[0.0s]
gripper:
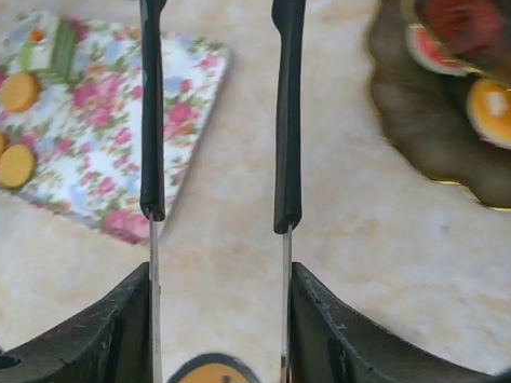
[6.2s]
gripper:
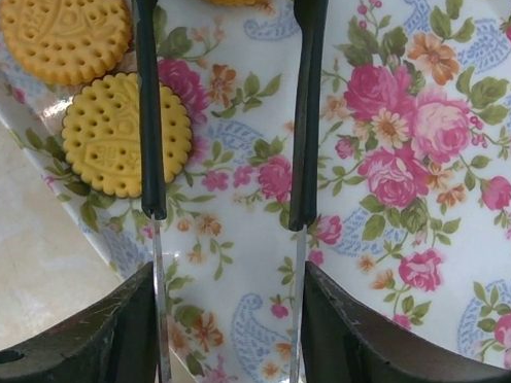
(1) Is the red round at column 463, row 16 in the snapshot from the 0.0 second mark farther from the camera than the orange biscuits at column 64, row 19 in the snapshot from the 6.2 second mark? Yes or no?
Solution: Yes.
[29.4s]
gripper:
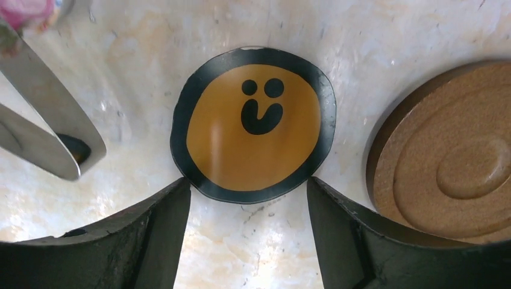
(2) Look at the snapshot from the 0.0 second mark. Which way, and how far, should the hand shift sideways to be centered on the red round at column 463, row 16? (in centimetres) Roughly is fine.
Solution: 13 cm to the right.
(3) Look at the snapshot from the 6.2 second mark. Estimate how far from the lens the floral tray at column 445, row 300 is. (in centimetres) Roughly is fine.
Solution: Approx. 19 cm.
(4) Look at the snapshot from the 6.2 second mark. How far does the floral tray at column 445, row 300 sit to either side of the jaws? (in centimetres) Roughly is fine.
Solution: 9 cm to the right.
